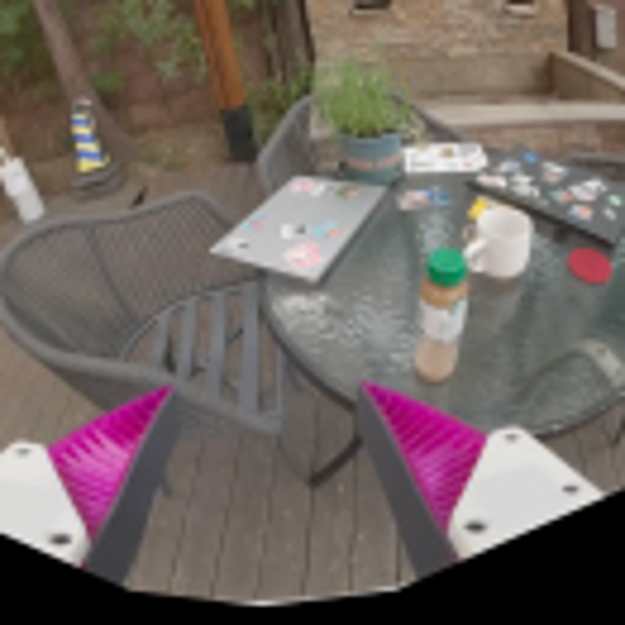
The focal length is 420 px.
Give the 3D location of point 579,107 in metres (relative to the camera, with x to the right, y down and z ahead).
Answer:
(1.786, -1.177, 2.031)

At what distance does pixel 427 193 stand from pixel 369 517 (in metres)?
0.854

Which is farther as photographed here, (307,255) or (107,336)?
(107,336)

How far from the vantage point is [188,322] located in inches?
42.46

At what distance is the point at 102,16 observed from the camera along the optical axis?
2.410 meters

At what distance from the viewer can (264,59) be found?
3117mm

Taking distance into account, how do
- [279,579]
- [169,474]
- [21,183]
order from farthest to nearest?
1. [21,183]
2. [169,474]
3. [279,579]

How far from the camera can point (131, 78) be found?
3.001 meters

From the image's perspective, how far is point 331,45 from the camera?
310.1 centimetres

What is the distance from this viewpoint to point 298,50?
303.9 centimetres

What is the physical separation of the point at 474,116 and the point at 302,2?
1.978m

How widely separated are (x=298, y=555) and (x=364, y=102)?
1.134 m

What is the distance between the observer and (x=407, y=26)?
2.974 m

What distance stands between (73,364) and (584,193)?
3.323 ft

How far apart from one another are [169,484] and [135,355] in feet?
1.481

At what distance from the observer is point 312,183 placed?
877 mm

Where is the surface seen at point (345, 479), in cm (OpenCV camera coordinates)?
(10.7, 49.7, 116.2)

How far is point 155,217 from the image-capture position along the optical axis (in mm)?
1009

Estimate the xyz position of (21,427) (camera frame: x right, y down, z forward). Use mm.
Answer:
(-1061, 500, 1258)

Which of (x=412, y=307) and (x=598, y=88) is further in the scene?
(x=598, y=88)

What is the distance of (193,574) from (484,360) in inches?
37.98

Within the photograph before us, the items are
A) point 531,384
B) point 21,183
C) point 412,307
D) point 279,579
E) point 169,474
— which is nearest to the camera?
point 531,384

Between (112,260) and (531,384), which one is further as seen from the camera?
(112,260)
